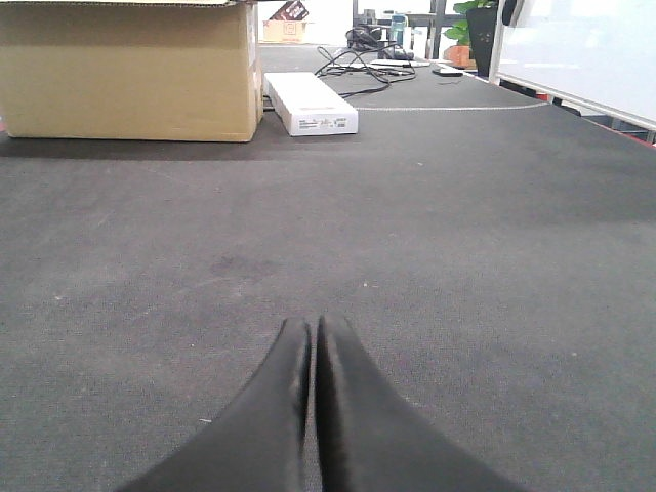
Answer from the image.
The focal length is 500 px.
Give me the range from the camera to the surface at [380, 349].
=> Roughly 398 mm.
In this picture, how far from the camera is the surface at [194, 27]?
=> Roughly 868 mm.
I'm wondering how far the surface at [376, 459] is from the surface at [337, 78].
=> Roughly 1816 mm.
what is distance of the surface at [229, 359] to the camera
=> Roughly 386 mm.
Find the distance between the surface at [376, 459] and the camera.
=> Roughly 65 mm.
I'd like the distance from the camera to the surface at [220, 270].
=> Roughly 513 mm.
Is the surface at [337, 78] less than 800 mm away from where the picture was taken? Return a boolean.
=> False
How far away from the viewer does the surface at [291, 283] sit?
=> Roughly 491 mm.
